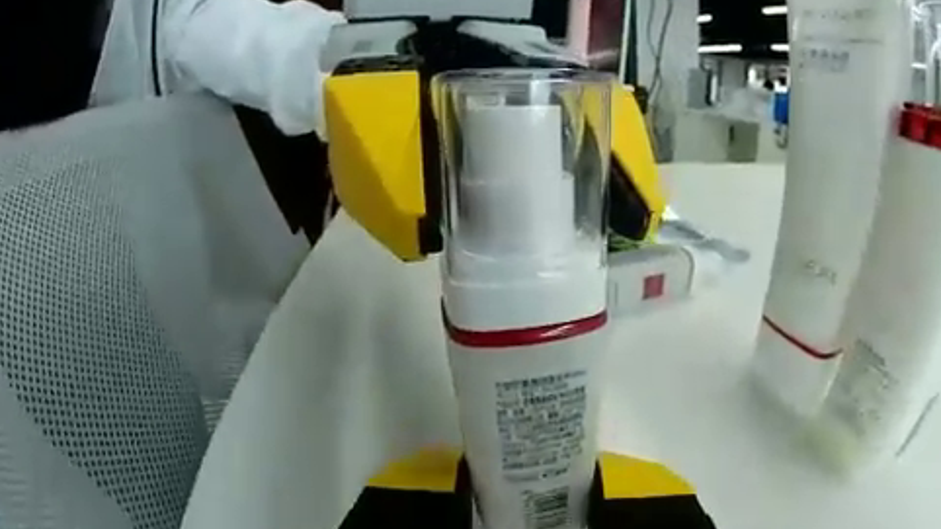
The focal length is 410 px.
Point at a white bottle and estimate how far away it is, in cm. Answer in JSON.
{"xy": [524, 135], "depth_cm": 5.8}
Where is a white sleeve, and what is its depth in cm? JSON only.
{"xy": [233, 43], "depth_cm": 22.6}
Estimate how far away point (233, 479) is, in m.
0.11
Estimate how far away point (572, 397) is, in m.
0.07
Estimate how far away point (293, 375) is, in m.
0.18
